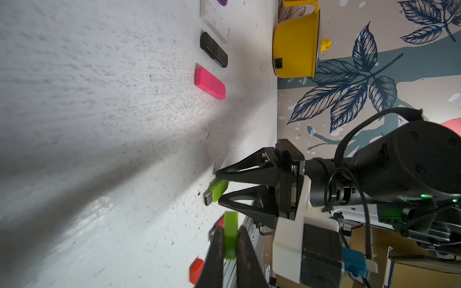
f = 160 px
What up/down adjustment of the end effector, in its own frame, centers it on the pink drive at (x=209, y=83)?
up 6.1 cm

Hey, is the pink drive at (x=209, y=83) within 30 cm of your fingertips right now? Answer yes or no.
yes

